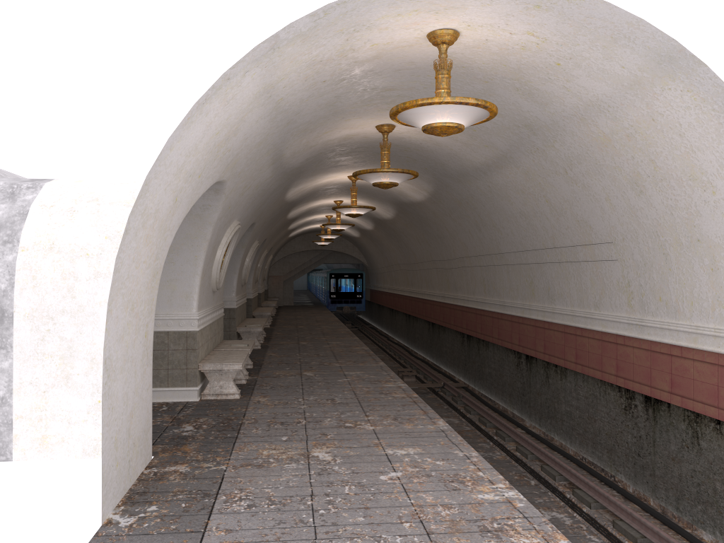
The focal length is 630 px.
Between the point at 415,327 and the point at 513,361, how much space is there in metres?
9.99

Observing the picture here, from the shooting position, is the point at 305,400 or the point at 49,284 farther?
the point at 305,400

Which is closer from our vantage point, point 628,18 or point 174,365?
point 628,18

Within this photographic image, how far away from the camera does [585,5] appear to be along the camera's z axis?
4.95m

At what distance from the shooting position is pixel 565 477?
327 inches

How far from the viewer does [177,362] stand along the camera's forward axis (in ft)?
28.5

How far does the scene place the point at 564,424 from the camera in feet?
33.2

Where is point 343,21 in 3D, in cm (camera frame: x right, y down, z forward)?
(-15, -201, 505)

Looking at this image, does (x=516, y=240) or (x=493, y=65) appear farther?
(x=516, y=240)

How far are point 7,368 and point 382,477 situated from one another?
3643 millimetres

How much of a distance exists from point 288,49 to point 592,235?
17.2 ft

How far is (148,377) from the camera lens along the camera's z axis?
19.0ft

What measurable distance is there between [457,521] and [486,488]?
0.78 m

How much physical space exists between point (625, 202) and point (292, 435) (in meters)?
4.68

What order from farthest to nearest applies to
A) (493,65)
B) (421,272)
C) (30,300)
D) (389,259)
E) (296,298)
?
1. (296,298)
2. (389,259)
3. (421,272)
4. (493,65)
5. (30,300)

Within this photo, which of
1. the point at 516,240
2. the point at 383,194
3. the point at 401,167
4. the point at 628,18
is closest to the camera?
the point at 628,18

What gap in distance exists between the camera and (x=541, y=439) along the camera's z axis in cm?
1036

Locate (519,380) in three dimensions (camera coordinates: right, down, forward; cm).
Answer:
(305, 212, 1215)

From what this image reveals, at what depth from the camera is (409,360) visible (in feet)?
63.8

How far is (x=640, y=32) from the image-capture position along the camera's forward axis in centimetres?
501

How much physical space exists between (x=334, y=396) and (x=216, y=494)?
406 centimetres

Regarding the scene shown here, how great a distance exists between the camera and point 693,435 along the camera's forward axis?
6.88 metres

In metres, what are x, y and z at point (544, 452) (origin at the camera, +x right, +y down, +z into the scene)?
(2.64, 2.62, 9.07)
